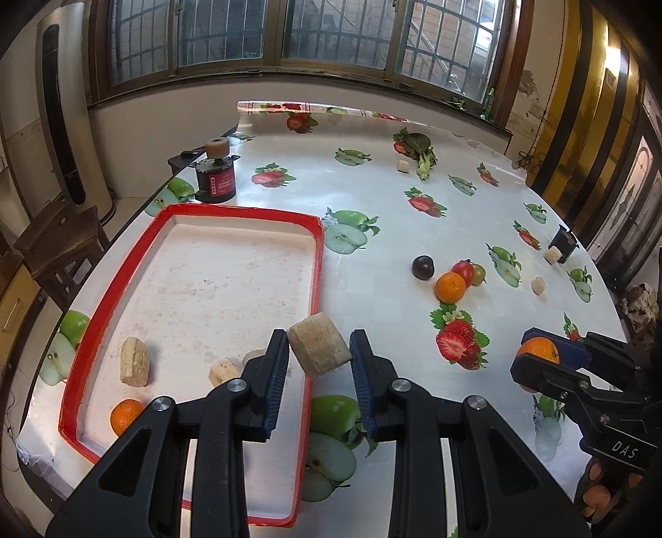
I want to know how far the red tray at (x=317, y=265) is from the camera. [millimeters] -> 252 millimeters
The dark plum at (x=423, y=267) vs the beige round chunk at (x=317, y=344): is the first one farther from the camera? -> Yes
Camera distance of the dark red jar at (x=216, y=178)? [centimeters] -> 31.7 centimeters
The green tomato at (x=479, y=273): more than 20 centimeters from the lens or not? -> Yes
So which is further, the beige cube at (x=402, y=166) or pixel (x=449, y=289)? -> The beige cube at (x=402, y=166)
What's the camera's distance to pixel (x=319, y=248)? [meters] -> 0.272 meters
